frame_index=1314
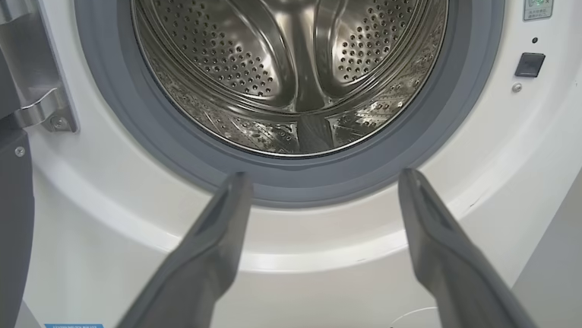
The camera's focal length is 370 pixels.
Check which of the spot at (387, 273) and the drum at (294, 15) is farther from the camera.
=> The drum at (294, 15)
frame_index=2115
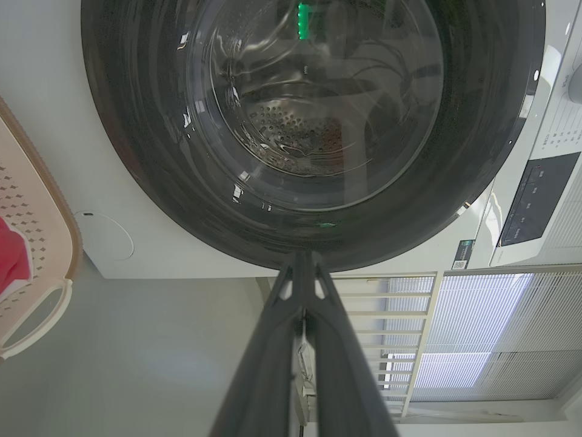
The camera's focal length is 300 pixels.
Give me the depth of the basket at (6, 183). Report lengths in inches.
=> 13.7 inches
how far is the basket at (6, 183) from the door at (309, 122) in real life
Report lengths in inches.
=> 15.0 inches
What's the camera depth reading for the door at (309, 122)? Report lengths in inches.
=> 15.7 inches
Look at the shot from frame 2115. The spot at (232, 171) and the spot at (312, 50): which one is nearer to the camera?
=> The spot at (312, 50)
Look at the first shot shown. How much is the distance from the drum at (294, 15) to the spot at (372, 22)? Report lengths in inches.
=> 5.1 inches
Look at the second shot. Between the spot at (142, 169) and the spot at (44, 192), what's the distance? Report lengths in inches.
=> 4.8 inches
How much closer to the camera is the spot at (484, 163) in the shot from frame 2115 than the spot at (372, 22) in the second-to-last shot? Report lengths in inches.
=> 9.2 inches
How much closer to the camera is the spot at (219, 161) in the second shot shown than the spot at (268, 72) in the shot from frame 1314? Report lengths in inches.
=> 8.6 inches
